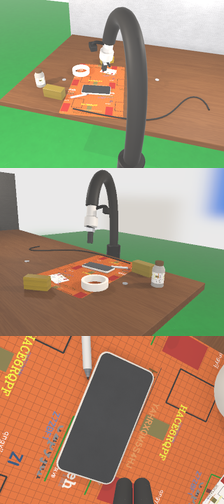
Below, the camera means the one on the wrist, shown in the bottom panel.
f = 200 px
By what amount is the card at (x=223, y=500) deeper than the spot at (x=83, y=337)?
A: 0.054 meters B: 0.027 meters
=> A
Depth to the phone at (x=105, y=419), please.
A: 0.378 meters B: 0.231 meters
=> B
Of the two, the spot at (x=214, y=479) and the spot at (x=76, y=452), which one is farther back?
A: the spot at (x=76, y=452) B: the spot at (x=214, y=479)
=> B
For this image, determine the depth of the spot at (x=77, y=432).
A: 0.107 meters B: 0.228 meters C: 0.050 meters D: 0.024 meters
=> B
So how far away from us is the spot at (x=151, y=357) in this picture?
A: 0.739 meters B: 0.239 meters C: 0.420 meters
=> B
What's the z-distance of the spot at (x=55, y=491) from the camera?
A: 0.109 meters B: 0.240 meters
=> B
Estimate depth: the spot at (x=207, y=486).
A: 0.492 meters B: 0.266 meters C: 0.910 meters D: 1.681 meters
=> B
